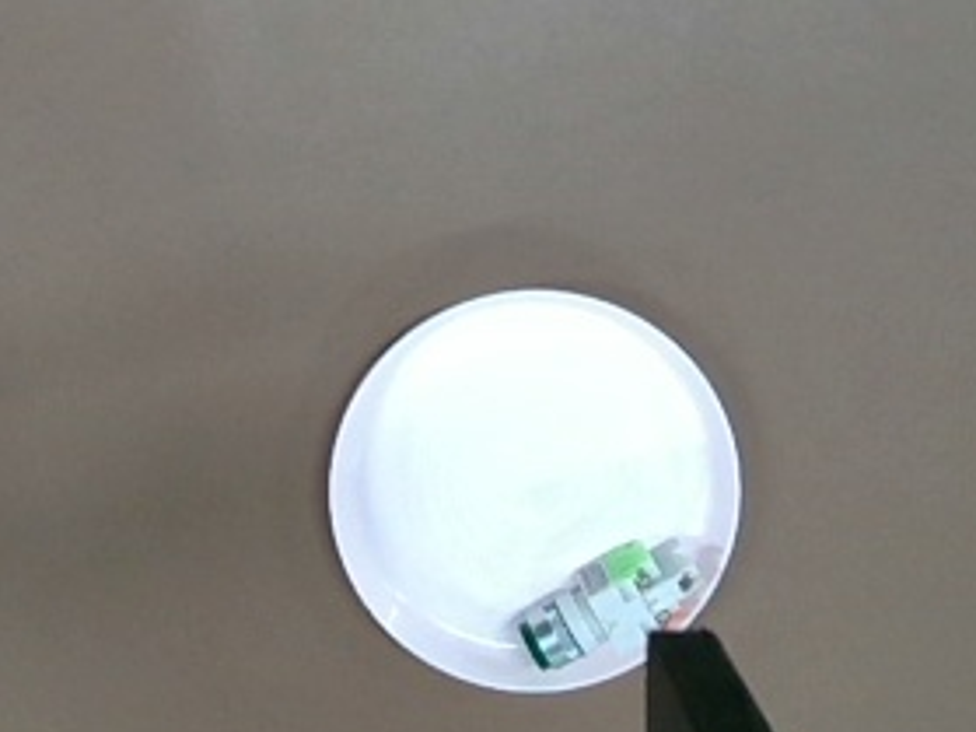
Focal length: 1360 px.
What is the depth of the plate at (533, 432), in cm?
61.6
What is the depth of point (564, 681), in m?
0.612
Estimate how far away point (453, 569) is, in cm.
62.6
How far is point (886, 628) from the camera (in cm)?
62.7
